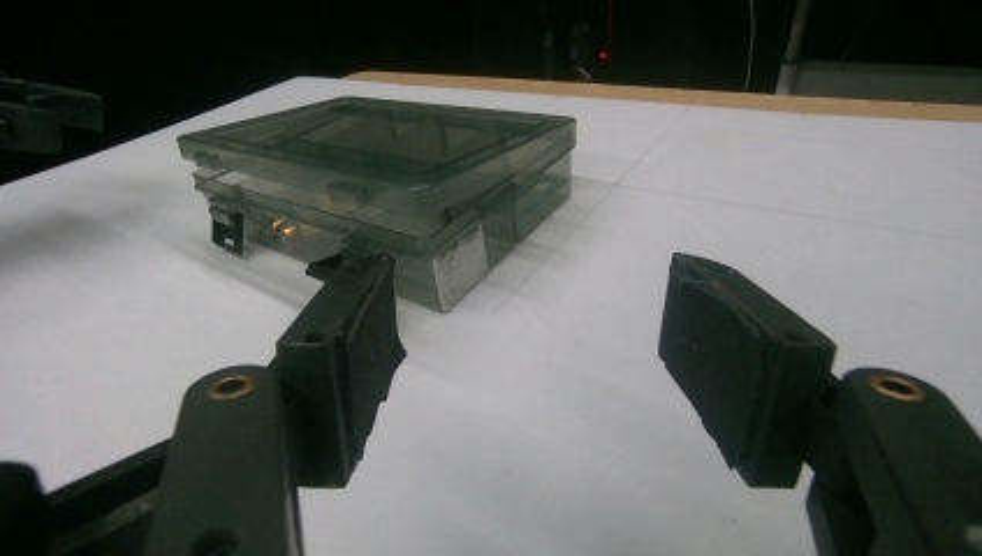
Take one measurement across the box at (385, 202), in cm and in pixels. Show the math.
True size ≈ 21.0 cm
Edge pixels: (196, 185), (544, 217)
Apparent size = √((544 − 196)² + (217 − 185)²) = 349 px
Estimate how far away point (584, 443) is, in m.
0.167
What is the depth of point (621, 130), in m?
0.381
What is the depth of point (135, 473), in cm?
6.1
